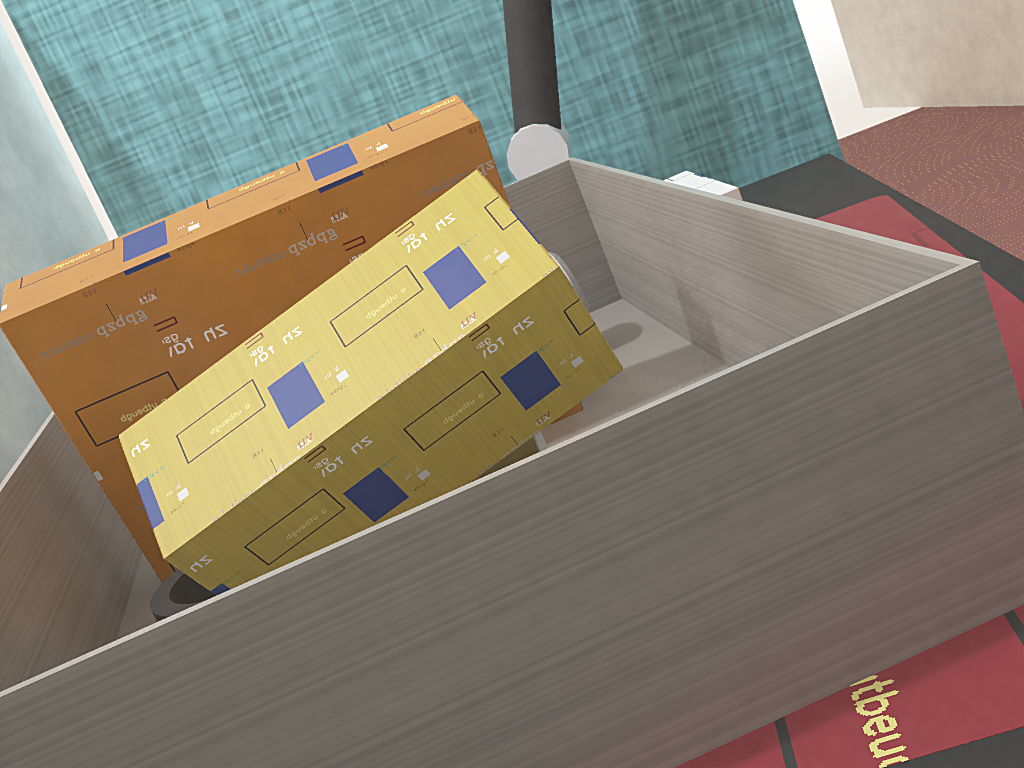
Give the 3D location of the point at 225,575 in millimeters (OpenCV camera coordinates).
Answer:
(-112, 75, 505)

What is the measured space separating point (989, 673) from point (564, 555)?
0.142 m

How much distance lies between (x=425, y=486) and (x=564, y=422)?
0.274 m

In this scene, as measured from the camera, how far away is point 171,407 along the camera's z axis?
1.730 feet

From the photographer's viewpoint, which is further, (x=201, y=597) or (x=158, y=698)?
(x=201, y=597)

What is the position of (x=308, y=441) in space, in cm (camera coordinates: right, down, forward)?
(-7.7, 2.2, 48.6)

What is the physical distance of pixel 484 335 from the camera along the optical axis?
1.595 ft

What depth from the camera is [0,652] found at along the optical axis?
0.572m

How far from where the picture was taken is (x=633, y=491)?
40.6 centimetres

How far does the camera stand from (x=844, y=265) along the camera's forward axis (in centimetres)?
51.2

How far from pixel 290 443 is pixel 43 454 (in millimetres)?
330

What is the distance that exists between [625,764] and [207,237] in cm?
38.5

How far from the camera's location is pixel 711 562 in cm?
41.6

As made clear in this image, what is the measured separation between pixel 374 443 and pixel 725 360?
330mm

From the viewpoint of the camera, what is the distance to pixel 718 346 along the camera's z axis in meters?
0.772

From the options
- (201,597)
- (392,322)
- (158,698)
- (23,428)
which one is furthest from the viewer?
(23,428)

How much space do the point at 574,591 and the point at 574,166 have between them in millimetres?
605

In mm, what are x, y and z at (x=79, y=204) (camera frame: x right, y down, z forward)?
(-418, -173, 1243)

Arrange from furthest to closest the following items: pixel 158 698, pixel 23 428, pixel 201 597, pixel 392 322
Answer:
pixel 23 428
pixel 201 597
pixel 392 322
pixel 158 698

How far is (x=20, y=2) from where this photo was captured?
3.925 ft

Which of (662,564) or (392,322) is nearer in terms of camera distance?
(662,564)

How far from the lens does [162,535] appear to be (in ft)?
1.610

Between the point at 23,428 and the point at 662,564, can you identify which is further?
the point at 23,428
